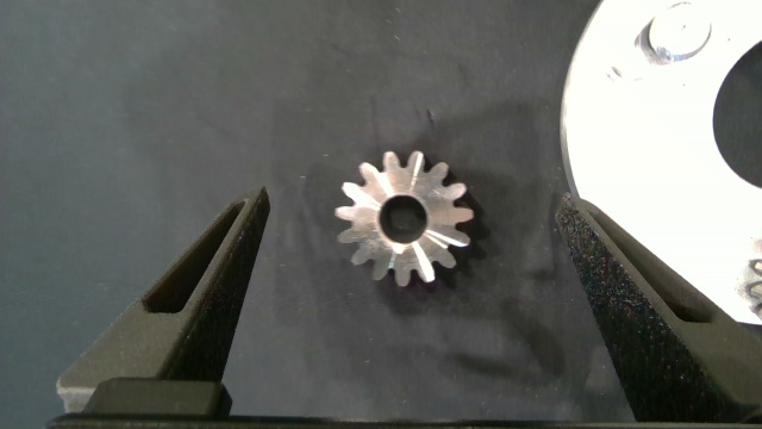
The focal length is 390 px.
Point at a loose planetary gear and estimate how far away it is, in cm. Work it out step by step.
Pixel: (404, 217)
Opposite edges: (342, 218), (470, 218)
Size in pixels = 470 - 342 = 128 px
Actual size ≈ 4.4 cm
Depth = focal length * actual size / size in pixels = 390 * 4.4 / 128 = 13.4 cm
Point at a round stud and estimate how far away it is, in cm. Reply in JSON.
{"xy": [679, 31], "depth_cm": 9.6}
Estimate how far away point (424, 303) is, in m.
0.147
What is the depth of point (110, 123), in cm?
15.1
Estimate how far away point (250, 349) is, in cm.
15.9
